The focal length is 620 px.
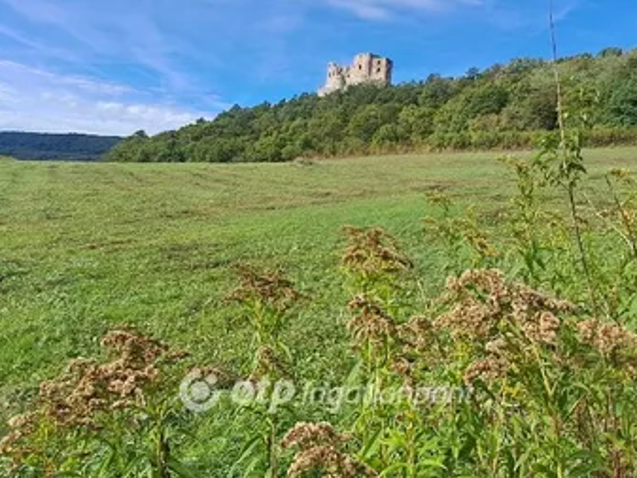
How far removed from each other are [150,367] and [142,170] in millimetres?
46103

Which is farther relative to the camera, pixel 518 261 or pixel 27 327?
pixel 27 327

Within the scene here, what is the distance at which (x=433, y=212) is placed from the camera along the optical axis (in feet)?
54.2

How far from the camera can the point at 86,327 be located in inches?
375

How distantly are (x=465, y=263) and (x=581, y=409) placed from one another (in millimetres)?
1818

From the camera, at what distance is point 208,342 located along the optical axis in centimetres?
838

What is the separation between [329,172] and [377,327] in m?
42.7

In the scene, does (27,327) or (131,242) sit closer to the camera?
(27,327)

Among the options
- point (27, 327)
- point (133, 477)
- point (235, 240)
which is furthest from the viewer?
point (235, 240)

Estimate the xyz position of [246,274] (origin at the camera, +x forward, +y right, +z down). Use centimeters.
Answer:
(260, -30, 15)

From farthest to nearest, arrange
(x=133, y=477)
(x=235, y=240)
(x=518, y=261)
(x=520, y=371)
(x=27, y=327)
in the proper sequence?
(x=235, y=240) → (x=27, y=327) → (x=518, y=261) → (x=133, y=477) → (x=520, y=371)

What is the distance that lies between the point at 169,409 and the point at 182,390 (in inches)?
3.6

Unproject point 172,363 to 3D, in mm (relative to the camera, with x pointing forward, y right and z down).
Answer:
(2351, -545, 469)

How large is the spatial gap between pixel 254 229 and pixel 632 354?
58.4 ft

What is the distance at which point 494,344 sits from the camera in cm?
181

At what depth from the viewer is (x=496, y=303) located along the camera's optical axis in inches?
75.2

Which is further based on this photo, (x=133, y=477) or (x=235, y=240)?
(x=235, y=240)

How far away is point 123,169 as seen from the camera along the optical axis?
4712 centimetres

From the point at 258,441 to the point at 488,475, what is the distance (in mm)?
1259

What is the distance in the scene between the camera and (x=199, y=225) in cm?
2159

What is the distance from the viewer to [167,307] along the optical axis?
34.3 feet

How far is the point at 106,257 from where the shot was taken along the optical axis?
15589 millimetres

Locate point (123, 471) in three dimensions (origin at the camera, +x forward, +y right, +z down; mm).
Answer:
(2076, -644, 771)
